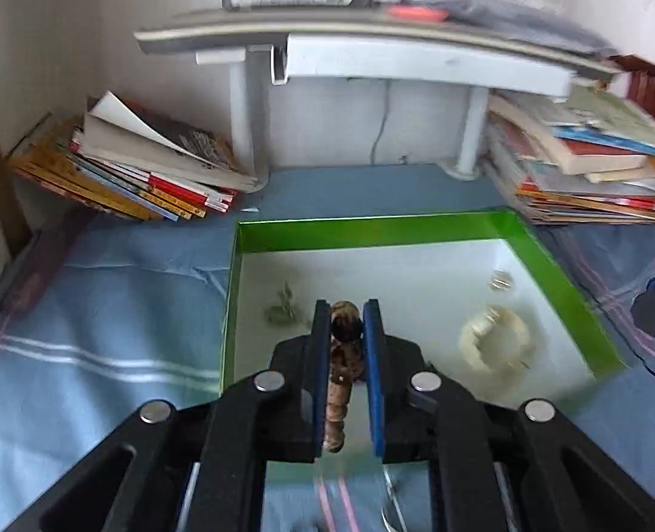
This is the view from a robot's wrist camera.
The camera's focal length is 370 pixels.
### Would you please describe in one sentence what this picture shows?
A two-fingered gripper is in front of a green-rimmed box with a white interior on a blue cloth, with piles of books and papers on either side and a white-legged stand behind.

### 7 inches: is the green box at <369, 229> farther than that from the camera?
Yes

### Estimate the camera's range to the shelf at <375, 39>. Round it. Tell me briefly.
Somewhere near 8 inches.

### Which is the more distant of the spot at pixel <119, 320> and the spot at pixel <435, 394>? Tell me briefly.
the spot at pixel <119, 320>

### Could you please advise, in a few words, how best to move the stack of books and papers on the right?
Support it from below, keeping it level.

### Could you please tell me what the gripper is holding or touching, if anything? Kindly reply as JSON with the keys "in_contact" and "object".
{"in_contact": true, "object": "brown segmented item made of bead-like pieces"}

